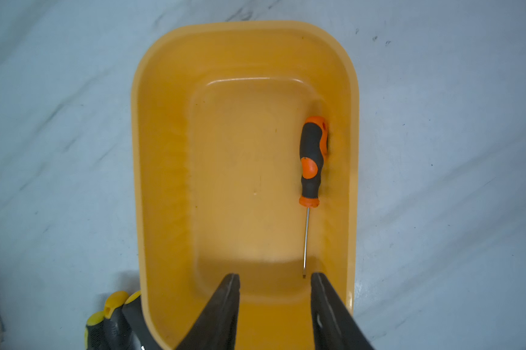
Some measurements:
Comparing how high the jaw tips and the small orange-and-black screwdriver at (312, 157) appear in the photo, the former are lower.
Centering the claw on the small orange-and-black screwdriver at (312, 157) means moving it 1.2 inches to the right and 0.7 inches up.
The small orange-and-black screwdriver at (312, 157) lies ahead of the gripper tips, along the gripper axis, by 3.9 inches.
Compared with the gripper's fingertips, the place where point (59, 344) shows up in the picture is lower.
